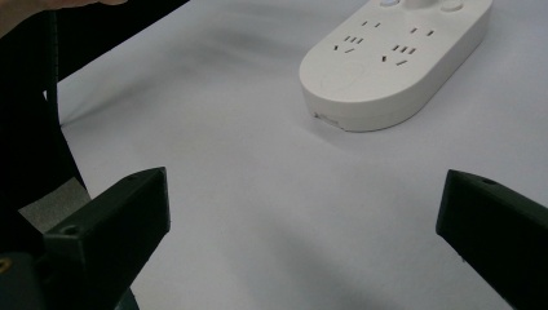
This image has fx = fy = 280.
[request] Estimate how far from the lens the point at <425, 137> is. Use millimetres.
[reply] 186 millimetres
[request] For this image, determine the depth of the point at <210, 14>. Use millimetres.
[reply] 462 millimetres
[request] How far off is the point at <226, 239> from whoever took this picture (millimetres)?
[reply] 186 millimetres
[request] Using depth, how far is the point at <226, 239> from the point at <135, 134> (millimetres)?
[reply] 185 millimetres
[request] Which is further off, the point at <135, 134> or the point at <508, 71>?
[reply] the point at <135, 134>
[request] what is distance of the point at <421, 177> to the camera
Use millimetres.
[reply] 170 millimetres
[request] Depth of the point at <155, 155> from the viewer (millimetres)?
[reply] 269 millimetres
